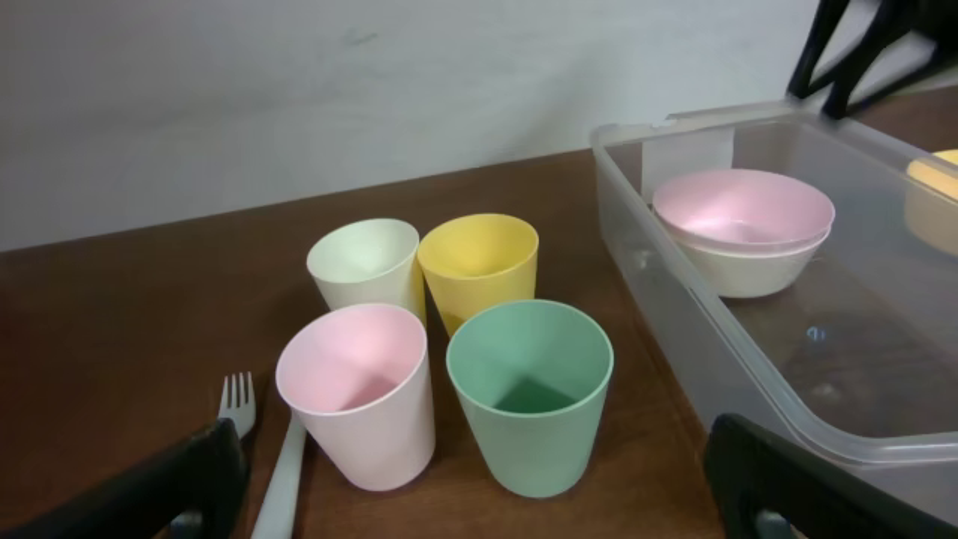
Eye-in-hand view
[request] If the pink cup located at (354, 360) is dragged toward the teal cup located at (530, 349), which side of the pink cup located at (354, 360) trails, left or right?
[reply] left
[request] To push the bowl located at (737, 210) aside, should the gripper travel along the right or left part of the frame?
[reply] right
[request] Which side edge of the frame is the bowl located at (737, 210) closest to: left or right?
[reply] right
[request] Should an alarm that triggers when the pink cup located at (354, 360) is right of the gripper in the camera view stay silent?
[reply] yes
